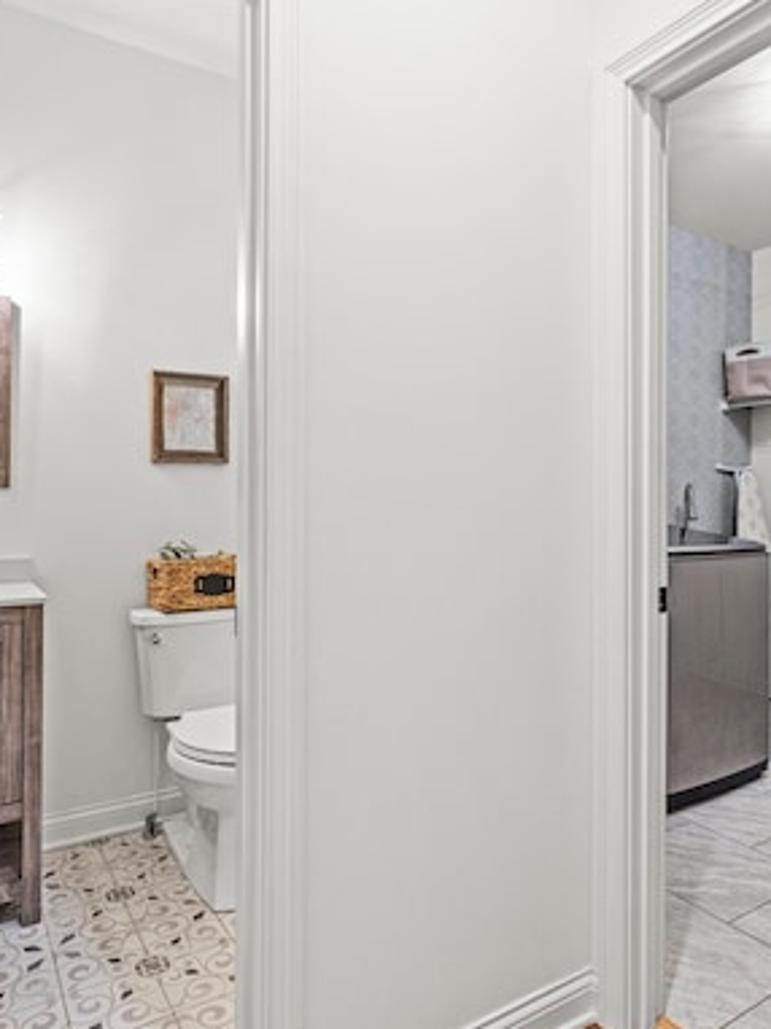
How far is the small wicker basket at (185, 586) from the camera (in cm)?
251.6
